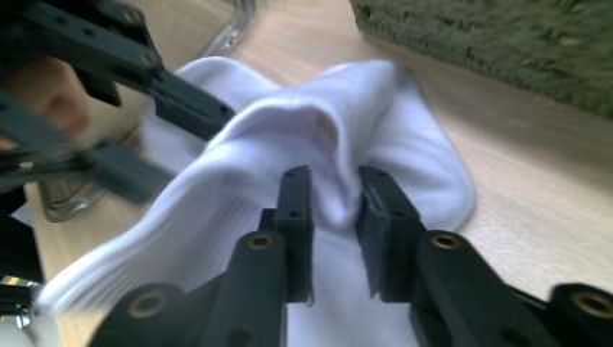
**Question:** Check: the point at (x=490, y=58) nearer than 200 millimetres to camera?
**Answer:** yep

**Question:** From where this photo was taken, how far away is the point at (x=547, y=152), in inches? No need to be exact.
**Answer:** about 4 inches

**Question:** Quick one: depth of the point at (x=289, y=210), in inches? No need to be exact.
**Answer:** about 3 inches

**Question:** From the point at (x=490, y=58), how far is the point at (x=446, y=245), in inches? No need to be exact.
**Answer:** about 3 inches

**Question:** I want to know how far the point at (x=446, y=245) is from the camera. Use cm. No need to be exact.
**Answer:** about 7 centimetres

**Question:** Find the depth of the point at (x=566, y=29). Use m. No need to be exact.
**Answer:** about 0.09 metres

